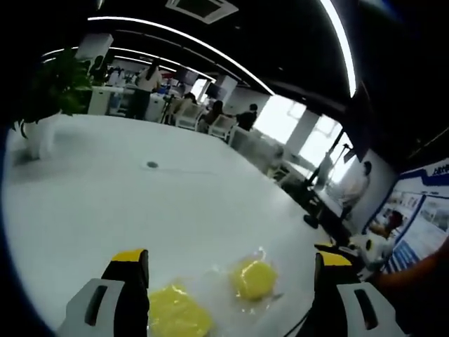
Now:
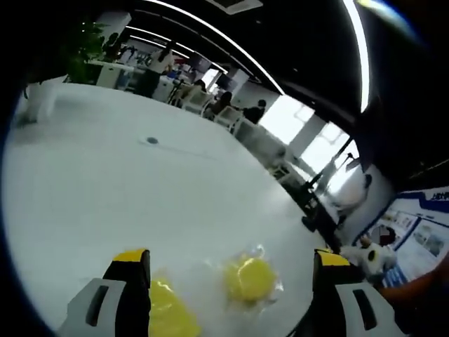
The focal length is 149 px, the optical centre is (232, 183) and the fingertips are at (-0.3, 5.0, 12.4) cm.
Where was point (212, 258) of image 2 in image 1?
[218, 263]
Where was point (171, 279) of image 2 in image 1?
[184, 285]
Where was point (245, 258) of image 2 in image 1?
[248, 261]
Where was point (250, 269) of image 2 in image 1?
[253, 271]
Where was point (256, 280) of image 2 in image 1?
[259, 280]
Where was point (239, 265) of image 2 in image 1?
[243, 267]
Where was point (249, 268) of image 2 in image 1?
[252, 270]
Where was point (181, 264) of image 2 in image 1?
[191, 272]
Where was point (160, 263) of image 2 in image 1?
[172, 273]
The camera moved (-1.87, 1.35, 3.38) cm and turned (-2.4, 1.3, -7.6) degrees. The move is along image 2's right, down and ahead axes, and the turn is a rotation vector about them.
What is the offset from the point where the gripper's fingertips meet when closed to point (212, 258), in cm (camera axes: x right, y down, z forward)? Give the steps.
In image 1: (218, 263)
Lens distortion: too large to triangulate
Estimated depth ≈ 23.0 cm
Right of the camera ≈ -3.4 cm
Down from the camera ≈ 12.8 cm
From the fingertips = (right, down, depth) − fingertips = (-3.4, 12.8, 23.0) − (-0.3, 5.0, 12.4) = (-3.1, 7.8, 10.6) cm
Between the fingers? no
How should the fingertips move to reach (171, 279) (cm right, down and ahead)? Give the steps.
In image 1: (184, 285)
Lens distortion: too large to triangulate
Estimated depth ≈ 16.0 cm
Right of the camera ≈ -8.3 cm
Down from the camera ≈ 13.1 cm
From the fingertips = (right, down, depth) − fingertips = (-8.3, 13.1, 16.0) − (-0.3, 5.0, 12.4) = (-8.0, 8.1, 3.6) cm
Between the fingers? no
